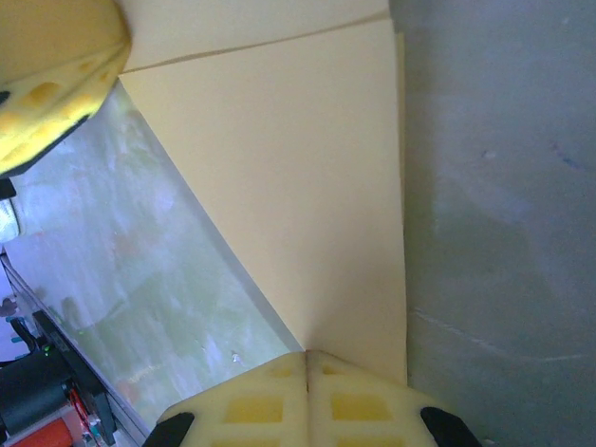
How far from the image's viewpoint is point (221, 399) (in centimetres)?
6.9

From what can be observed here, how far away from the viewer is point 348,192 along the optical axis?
0.226 feet

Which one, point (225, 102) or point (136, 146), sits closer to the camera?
point (225, 102)

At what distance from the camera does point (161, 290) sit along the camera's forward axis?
15.0 centimetres

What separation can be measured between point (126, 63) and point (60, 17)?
0.072 feet

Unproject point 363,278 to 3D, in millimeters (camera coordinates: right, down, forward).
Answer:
(13, 11, 73)

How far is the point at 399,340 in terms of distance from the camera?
7.2cm

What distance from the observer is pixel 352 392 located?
0.233 ft

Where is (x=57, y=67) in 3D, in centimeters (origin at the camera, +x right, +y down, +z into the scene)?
(-5.9, -3.8, 9.0)

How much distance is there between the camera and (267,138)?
0.08 m

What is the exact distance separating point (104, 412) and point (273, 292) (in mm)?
312

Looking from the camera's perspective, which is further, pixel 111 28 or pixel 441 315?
pixel 111 28

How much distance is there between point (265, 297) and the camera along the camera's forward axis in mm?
100

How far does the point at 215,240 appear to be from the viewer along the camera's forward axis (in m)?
0.11

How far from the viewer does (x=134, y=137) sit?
12.5cm

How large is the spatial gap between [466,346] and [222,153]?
6.8cm

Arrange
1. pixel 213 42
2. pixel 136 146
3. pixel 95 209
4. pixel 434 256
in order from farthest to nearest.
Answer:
pixel 95 209
pixel 136 146
pixel 213 42
pixel 434 256

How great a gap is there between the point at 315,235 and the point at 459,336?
0.03 metres

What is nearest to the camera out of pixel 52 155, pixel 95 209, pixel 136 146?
pixel 136 146

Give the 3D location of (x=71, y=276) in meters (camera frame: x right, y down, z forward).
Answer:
(-0.162, 0.038, 0.264)

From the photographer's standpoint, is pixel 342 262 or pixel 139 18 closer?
pixel 342 262

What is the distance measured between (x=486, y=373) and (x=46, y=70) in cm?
11.4

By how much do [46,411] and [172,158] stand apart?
0.37 meters
